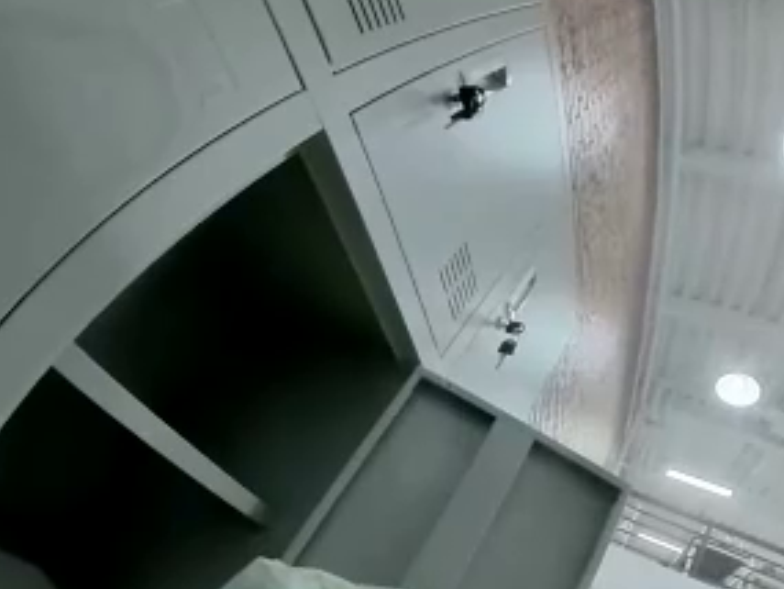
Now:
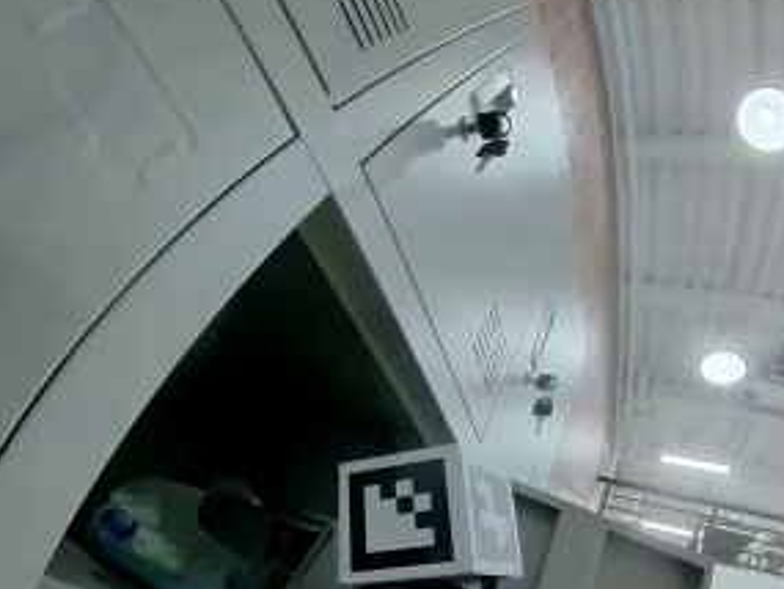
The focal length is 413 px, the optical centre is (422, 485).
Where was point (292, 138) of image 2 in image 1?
[300, 90]
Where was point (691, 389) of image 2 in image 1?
[705, 407]
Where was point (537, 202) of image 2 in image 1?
[528, 174]
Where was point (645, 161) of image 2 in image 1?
[689, 173]
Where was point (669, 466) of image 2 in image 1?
[673, 481]
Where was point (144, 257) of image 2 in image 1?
[193, 147]
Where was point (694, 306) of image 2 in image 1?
[719, 325]
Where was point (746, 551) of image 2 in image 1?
[735, 575]
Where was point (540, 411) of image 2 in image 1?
[504, 350]
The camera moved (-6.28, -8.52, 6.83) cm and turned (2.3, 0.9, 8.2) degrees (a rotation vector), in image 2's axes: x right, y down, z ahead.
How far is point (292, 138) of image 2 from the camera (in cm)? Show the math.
Match in image 1: (300, 90)
Lens distortion: too large to triangulate
Depth ≈ 14.7 cm
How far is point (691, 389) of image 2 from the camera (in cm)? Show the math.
Match in image 1: (705, 407)
Lens distortion: too large to triangulate
Depth ≈ 456.4 cm
